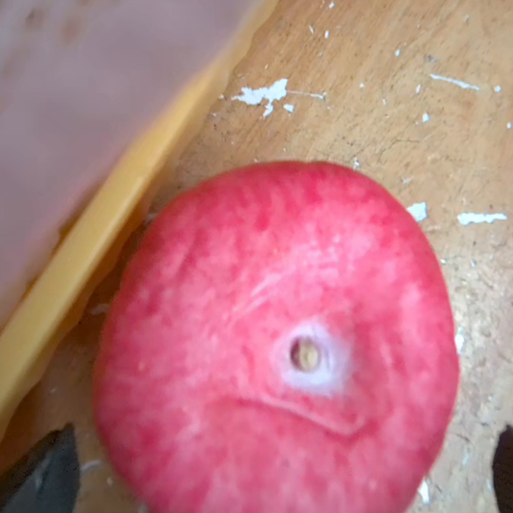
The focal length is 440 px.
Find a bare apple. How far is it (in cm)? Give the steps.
Position in the image: (273, 364)
Endpoints: (112, 304), (448, 424)
Span in pixels = √((448 - 112)² + (424 - 304)²) = 357 px
Physical span ≈ 6.1 cm
Depth = focal length · physical span / span in pixels = 440 · 6.1 / 357 = 7.5 cm
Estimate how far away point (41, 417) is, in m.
0.12
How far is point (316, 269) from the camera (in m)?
0.08
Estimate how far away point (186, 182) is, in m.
0.15
